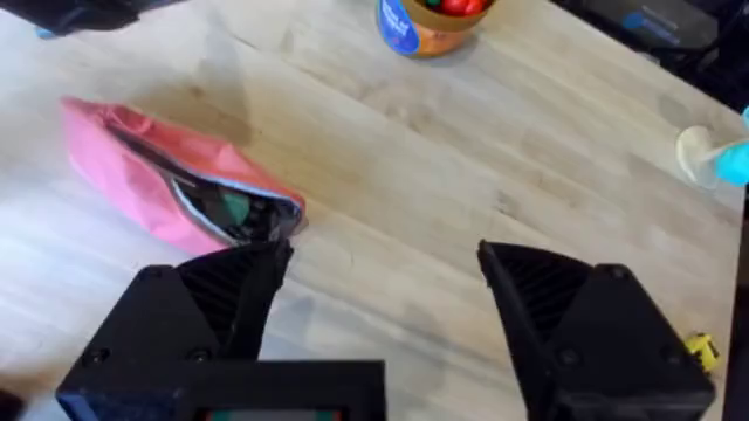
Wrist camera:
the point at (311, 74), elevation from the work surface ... 0.0 cm.
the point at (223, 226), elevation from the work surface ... 5.1 cm.
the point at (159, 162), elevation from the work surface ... 8.3 cm.
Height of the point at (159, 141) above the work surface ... 8.7 cm.
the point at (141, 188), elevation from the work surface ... 7.2 cm.
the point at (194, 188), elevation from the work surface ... 6.6 cm.
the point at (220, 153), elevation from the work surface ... 7.3 cm.
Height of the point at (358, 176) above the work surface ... 0.0 cm.
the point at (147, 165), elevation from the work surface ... 8.6 cm.
